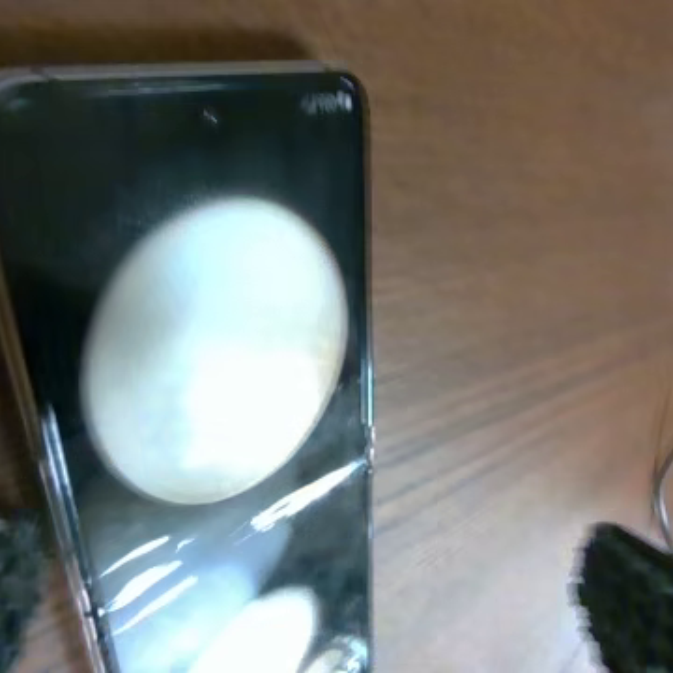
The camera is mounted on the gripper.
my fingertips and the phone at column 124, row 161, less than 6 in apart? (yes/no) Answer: Yes.
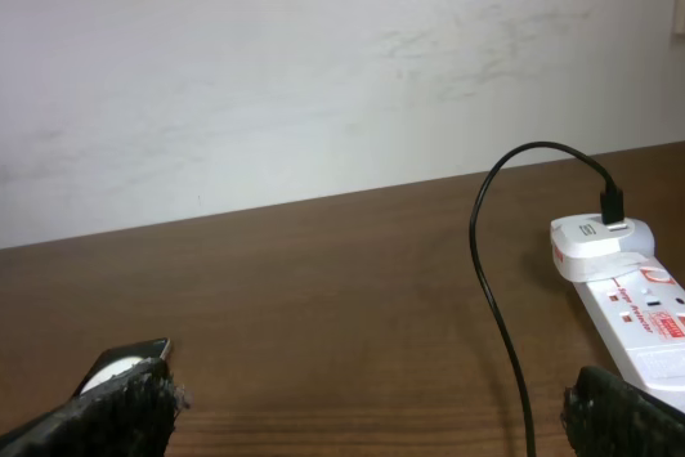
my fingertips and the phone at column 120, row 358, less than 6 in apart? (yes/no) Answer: No.
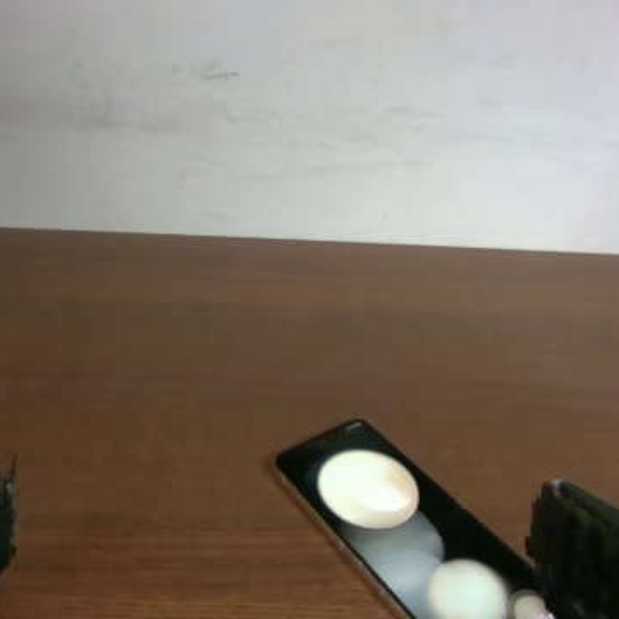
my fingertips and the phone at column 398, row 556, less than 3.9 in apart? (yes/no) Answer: No.
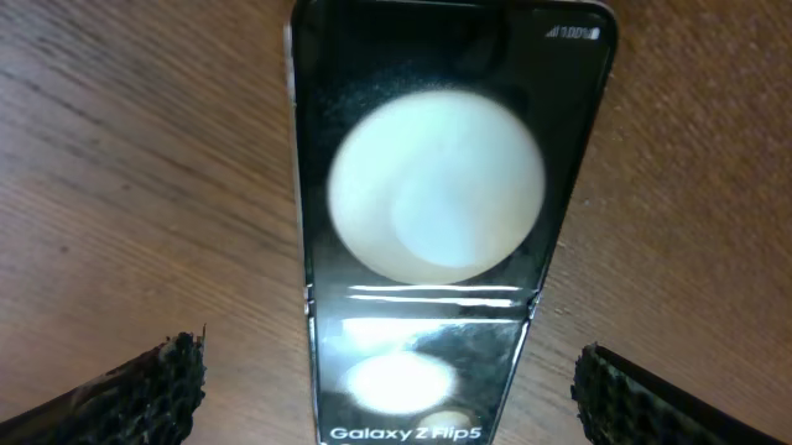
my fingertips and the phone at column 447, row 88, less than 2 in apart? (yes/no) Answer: No.
